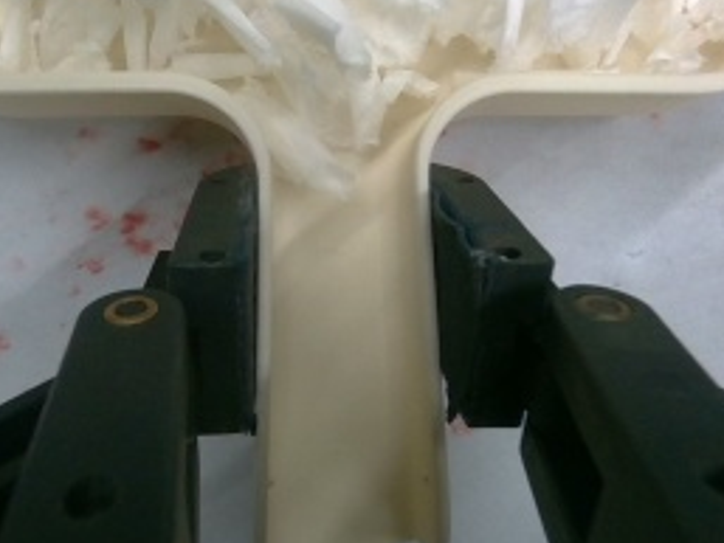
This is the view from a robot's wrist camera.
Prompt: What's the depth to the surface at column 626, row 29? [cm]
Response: 9.7cm

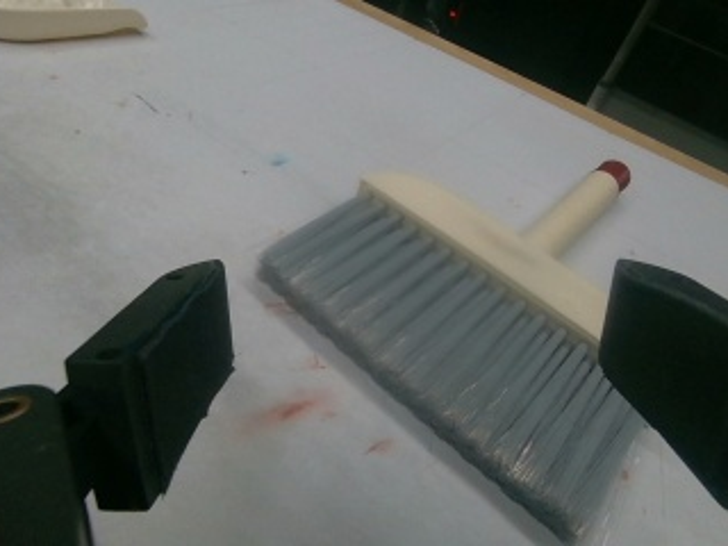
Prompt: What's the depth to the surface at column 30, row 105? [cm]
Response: 25.6cm

